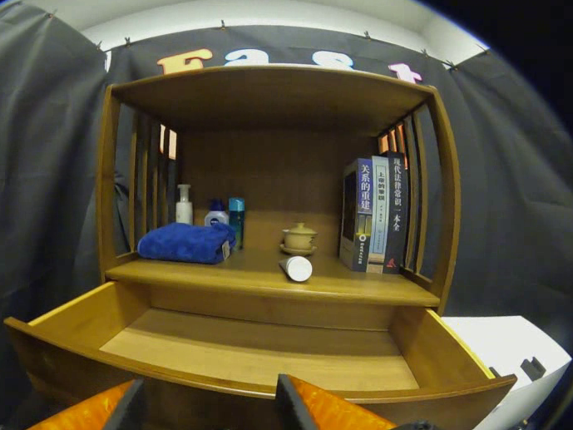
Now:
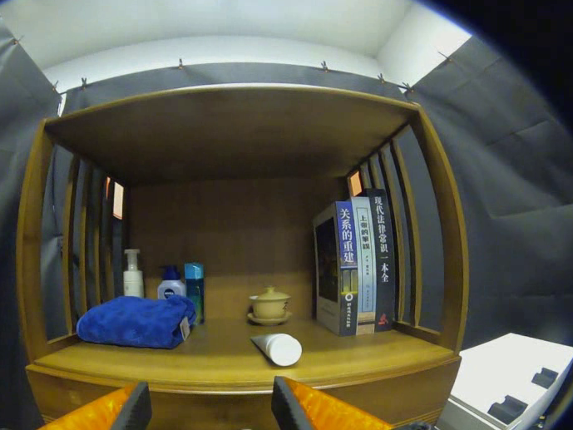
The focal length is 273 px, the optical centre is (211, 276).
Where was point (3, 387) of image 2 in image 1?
hidden
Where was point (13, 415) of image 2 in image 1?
hidden
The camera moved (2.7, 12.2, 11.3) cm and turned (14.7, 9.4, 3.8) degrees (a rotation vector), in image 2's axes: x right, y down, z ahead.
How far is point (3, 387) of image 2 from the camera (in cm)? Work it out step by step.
In image 1: hidden, so can't triangulate
Depth ≈ 63.8 cm
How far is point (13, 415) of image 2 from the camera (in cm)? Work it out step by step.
In image 1: hidden, so can't triangulate
Depth ≈ 63.5 cm
